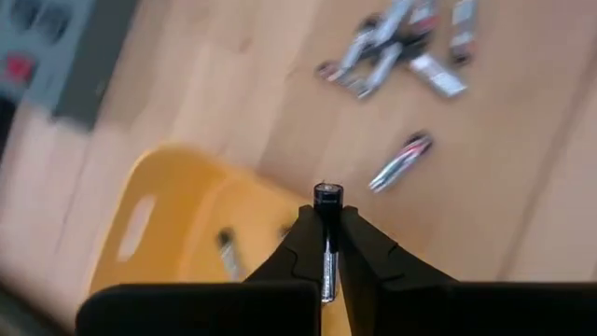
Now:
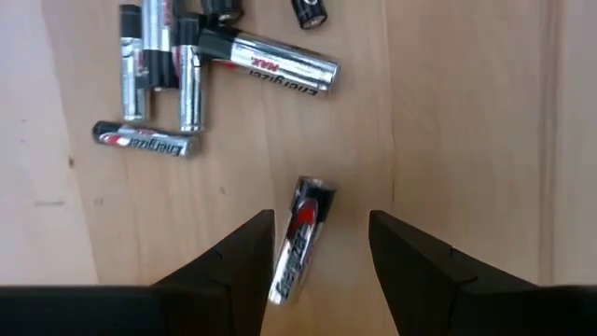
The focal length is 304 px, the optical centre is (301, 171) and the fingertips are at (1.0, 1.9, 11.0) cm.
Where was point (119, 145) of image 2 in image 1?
[328, 79]
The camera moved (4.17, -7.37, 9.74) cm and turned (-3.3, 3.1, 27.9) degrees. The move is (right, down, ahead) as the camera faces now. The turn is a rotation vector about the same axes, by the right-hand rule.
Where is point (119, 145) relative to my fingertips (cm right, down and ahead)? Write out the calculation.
Same point in image 1: (328, 79)
Lens distortion: small
Corrected for the turn = (328, 79) rotated by (3.3, -3.1, -27.9) degrees = (261, 62)
Shift in x = 261 - 119 = 142 px
Pixels from centre = 261 - 301 = -40 px
Depth = (focal length · move right - pixels from centre · move ahead) / shift = (304 · 4.17 - (-40) · 9.74) / 142 = (1267.68 - (-389.6)) / 142 = 1657.28 / 142 = 11.7 cm
Right of the camera = (x - centre x) · depth / focal length = (119 - 301) · 11.7 / 304 = -7.0 cm
Down from the camera = (y - centre y) · depth / focal length = (145 - 171) · 11.7 / 304 = -1.0 cm
Offset = (right, down, depth) - fingertips = (-7.0, -1.0, 11.7) - (1.0, 1.9, 11.0) = (-8.0, -2.9, 0.7) cm
Between the fingers? no
